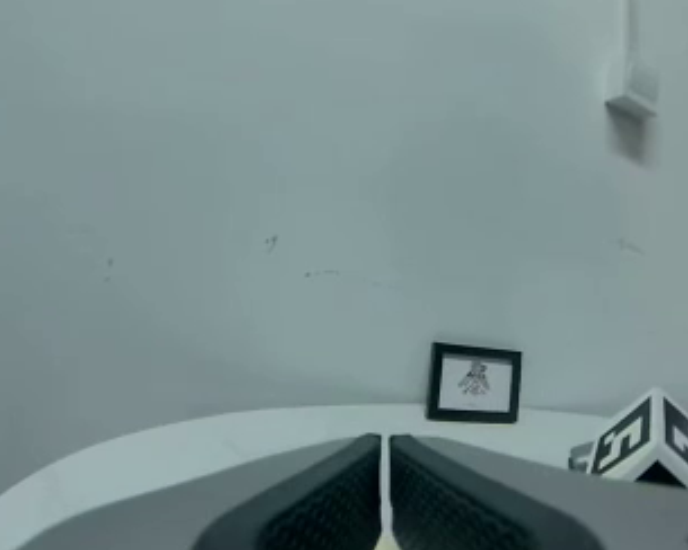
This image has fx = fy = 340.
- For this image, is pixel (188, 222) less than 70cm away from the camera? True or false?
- true
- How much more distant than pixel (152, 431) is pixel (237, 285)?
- roughly 12.4cm
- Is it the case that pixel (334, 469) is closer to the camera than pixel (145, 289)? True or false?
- true
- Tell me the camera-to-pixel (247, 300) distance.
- roughly 47.4cm
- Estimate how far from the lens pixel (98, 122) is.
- roughly 42.1cm
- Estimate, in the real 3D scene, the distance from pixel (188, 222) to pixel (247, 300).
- roughly 13.7cm
